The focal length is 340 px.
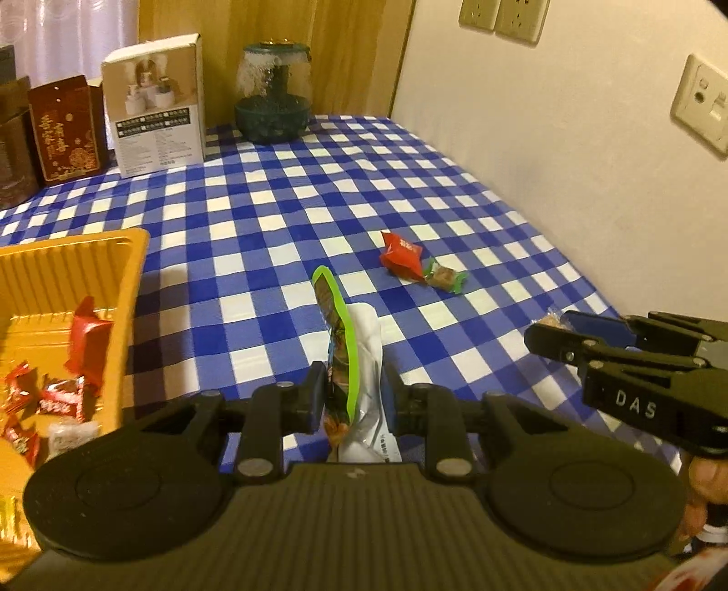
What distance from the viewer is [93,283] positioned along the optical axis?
0.758 feet

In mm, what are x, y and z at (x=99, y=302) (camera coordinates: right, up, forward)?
(-227, -13, 240)

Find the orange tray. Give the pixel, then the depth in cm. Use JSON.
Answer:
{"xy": [132, 273], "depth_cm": 20.2}

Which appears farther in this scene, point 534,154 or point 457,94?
point 457,94

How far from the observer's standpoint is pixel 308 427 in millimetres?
99

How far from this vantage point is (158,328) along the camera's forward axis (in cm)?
24.3

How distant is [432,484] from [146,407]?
0.721 ft

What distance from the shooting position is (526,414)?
7.9 centimetres

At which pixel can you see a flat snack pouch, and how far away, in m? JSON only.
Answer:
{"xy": [351, 364], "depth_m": 0.136}

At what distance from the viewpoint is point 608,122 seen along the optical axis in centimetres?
28.9

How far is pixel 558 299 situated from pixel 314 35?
1.897 feet

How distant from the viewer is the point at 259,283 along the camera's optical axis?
0.29 metres

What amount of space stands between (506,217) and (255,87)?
0.41 meters

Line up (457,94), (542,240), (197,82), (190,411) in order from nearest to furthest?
(190,411) < (197,82) < (542,240) < (457,94)

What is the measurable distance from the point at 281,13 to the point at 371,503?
2.118 feet

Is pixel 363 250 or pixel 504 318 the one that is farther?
pixel 363 250

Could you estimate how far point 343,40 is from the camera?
0.52 meters

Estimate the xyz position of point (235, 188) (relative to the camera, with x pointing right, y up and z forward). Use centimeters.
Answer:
(-14.9, 12.5, 39.8)

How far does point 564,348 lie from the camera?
0.514 feet
